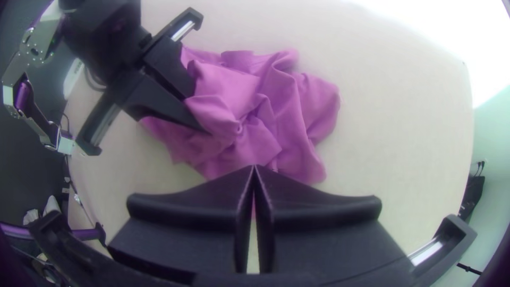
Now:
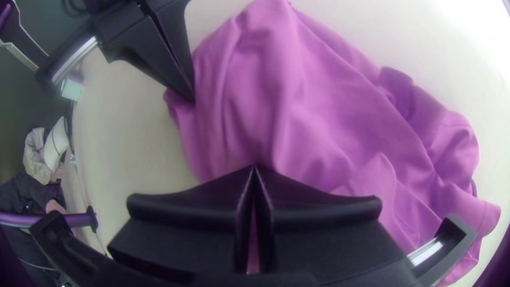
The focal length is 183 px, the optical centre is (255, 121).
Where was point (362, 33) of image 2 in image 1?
[219, 44]
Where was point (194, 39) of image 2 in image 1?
hidden
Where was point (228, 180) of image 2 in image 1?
on the gripper
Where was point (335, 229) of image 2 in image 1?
on the gripper
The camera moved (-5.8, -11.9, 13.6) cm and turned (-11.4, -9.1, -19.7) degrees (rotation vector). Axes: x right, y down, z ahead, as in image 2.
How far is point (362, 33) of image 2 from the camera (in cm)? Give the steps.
Same point in image 1: (219, 44)
Lens distortion: too large to triangulate
Estimated depth: about 13.4 cm
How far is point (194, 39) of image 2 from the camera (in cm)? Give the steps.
Same point in image 1: hidden, so can't triangulate
Estimated depth: about 19.0 cm
